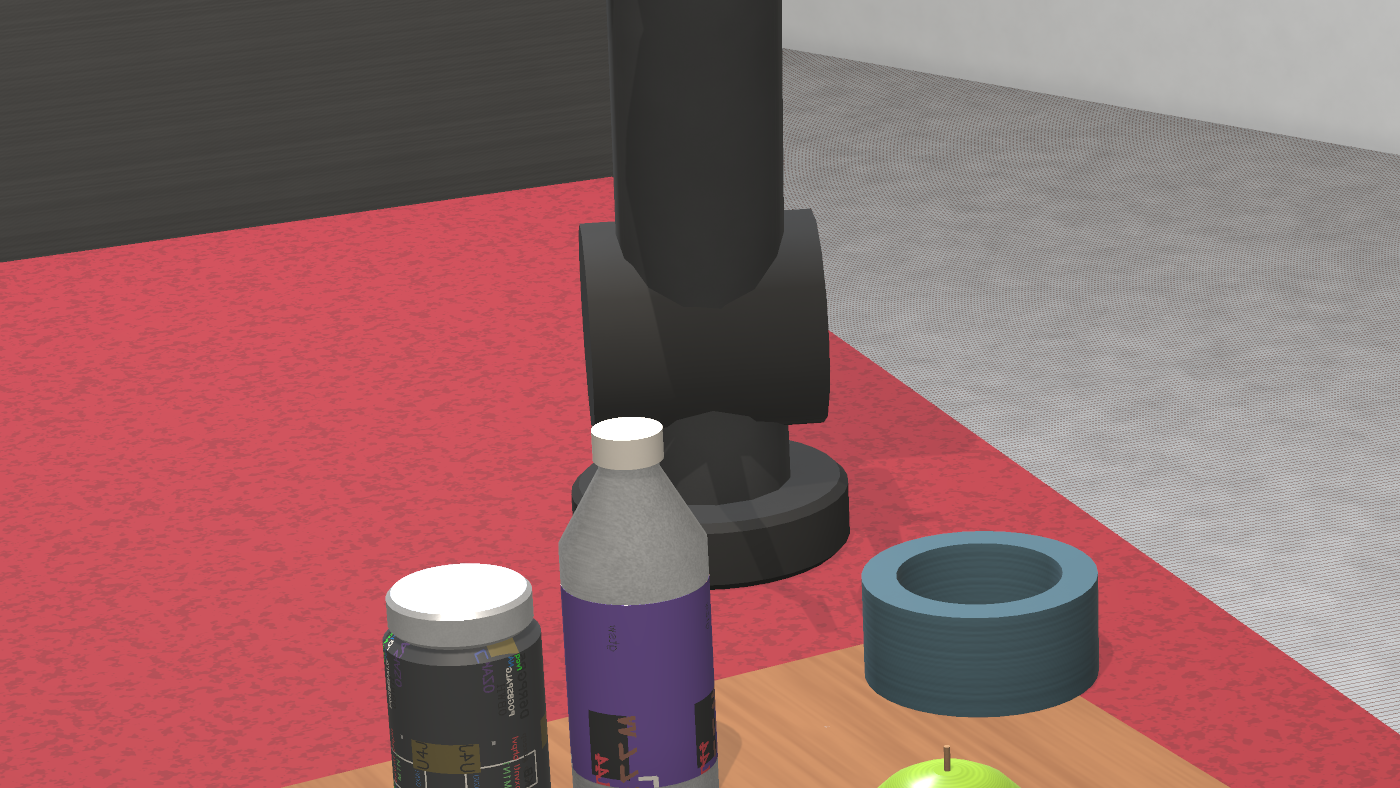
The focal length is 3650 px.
Prompt: Straight-line distance, the bottle near column 637, row 622 to the spot at pixel column 615, row 80 (meters)?
Response: roughly 0.32m

Prompt: Pick the nearer of the spot at pixel column 970, row 248 and the jar near column 465, row 680.
Response: the jar near column 465, row 680

Prompt: Judge whether the spot at pixel column 784, row 402 lies more than 3.8m away from the camera. (yes/no)
Response: no

Prompt: Depth of the bottle near column 637, row 622 from the viewer (meters)?
Response: roughly 1.52m

Prompt: depth of the spot at pixel column 615, row 80
[meters]
Response: roughly 1.73m

Prompt: More than 1.4m between the camera and the spot at pixel column 304, row 685? (yes/no)
Response: yes

Prompt: Estimate the distance between the camera and the spot at pixel column 99, row 786. [meters]
Response: roughly 1.61m

